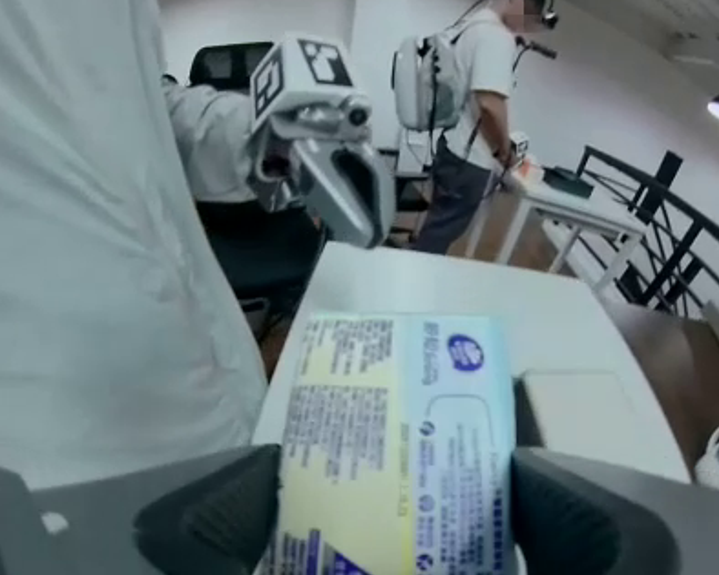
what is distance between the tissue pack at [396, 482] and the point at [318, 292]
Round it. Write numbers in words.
Forty centimetres.
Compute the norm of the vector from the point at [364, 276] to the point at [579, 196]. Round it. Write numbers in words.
One hundred thirty-two centimetres.
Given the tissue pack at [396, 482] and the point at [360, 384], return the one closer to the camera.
The tissue pack at [396, 482].
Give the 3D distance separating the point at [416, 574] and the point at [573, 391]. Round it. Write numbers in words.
Twenty-eight centimetres.
